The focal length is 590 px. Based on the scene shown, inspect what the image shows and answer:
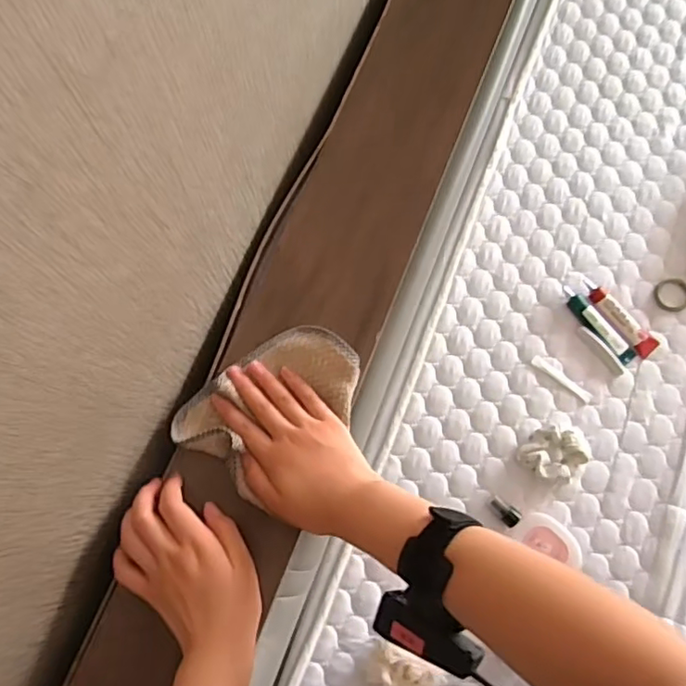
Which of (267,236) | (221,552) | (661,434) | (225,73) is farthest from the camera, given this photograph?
(661,434)

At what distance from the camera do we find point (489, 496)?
71.4 centimetres

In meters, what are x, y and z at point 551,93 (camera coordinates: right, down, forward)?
(0.305, -0.366, 0.865)

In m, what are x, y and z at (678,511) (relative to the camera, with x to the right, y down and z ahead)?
(0.399, 0.200, 0.702)

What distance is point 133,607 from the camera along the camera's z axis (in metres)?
0.46

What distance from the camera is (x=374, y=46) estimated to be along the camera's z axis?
1.922ft

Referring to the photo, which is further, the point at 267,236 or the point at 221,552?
the point at 267,236

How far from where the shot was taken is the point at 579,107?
2.813ft

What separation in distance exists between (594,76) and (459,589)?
31.95 inches

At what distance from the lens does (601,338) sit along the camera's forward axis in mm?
753

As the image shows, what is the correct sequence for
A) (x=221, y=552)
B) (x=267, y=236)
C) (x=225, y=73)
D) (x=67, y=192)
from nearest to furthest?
(x=67, y=192) → (x=225, y=73) → (x=221, y=552) → (x=267, y=236)

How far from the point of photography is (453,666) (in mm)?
367

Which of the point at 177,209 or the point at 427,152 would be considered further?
the point at 427,152

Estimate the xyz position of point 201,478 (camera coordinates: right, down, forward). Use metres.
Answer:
(-0.115, 0.111, 0.480)

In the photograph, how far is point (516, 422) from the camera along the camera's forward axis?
0.74 metres

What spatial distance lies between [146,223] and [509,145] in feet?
2.10

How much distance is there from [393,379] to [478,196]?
0.28 meters

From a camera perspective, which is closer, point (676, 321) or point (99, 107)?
point (99, 107)

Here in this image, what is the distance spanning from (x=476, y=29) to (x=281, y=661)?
71.3 centimetres

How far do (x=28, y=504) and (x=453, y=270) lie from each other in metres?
0.59

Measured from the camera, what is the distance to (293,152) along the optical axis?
0.56 meters

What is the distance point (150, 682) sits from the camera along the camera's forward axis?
1.468 feet

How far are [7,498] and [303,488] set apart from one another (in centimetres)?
19.3
